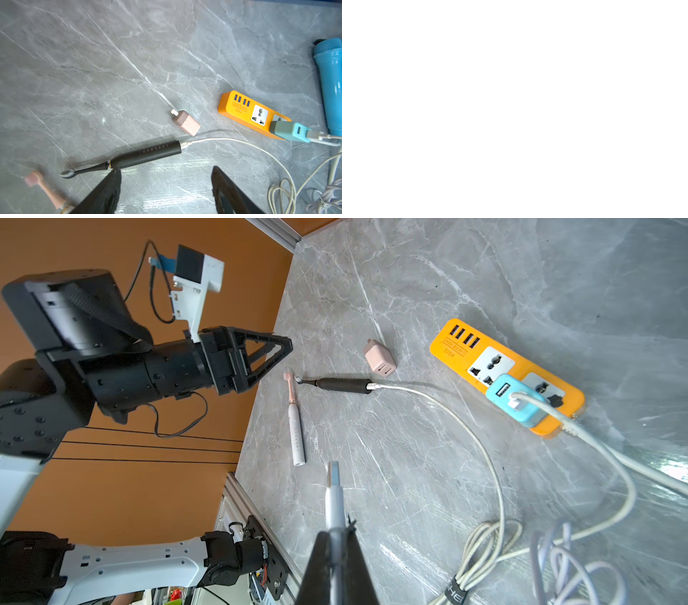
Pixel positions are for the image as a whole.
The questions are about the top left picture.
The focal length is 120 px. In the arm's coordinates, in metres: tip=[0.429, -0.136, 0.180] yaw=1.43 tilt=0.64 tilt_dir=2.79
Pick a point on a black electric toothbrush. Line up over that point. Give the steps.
Black electric toothbrush: at (148, 154)
Where the gripper would land: (155, 143)
Offset right in the image ≈ -0.016 m
Offset up in the image ≈ -0.015 m
Image right, in the arm's axes = (cos(yaw), sin(yaw)) = (cos(1.43), sin(1.43)) = (0.140, 0.990)
Image up, in the arm's axes = (-sin(yaw), cos(yaw)) = (-0.990, 0.140)
Move = offset right * image right + offset up * image up = -0.016 * (0.140, 0.990) + (-0.015) * (-0.990, 0.140) = (0.013, -0.018) m
Target = tip + move = (0.429, -0.136) + (0.013, -0.018) = (0.442, -0.154) m
Distance to move = sqrt(0.013^2 + (-0.018)^2) = 0.022 m
Lined up before the move (within 0.02 m)? 0.022 >= 0.02, so no
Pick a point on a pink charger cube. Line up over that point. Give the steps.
Pink charger cube: at (187, 123)
Where the gripper would land: (155, 143)
Offset right in the image ≈ 0.055 m
Offset up in the image ≈ 0.039 m
Image right, in the arm's axes = (cos(yaw), sin(yaw)) = (cos(1.43), sin(1.43)) = (0.140, 0.990)
Image up, in the arm's axes = (-sin(yaw), cos(yaw)) = (-0.990, 0.140)
Move = offset right * image right + offset up * image up = 0.055 * (0.140, 0.990) + 0.039 * (-0.990, 0.140) = (-0.031, 0.060) m
Target = tip + move = (0.429, -0.136) + (-0.031, 0.060) = (0.398, -0.076) m
Distance to move = sqrt((-0.031)^2 + 0.060^2) = 0.068 m
Lined up before the move (within 0.02 m)? 0.068 >= 0.02, so no
